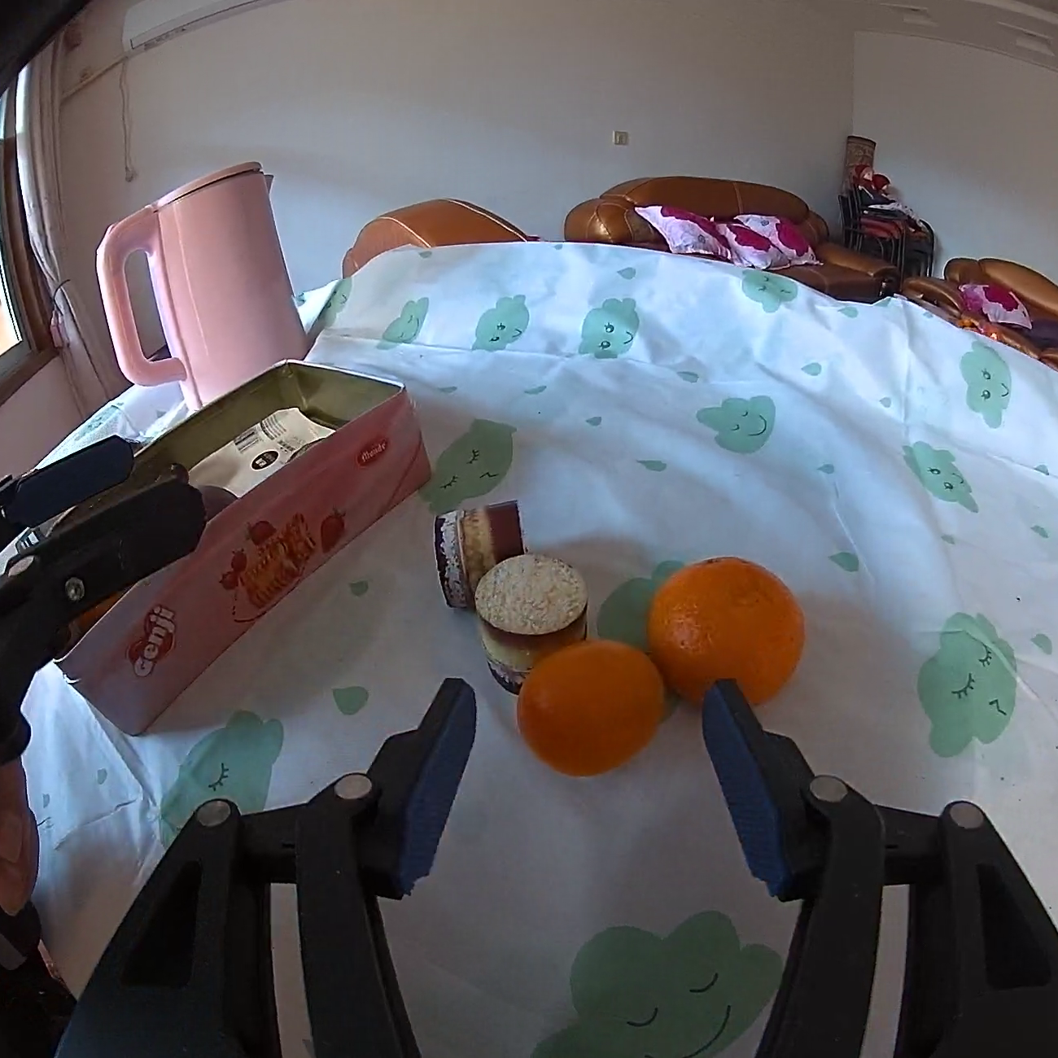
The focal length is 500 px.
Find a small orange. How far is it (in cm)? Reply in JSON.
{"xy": [591, 703], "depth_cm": 11.8}
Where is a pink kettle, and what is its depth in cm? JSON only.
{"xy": [212, 247], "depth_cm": 26.5}
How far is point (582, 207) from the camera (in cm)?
219.8
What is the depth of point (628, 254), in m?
0.351
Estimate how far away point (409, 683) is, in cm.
15.5
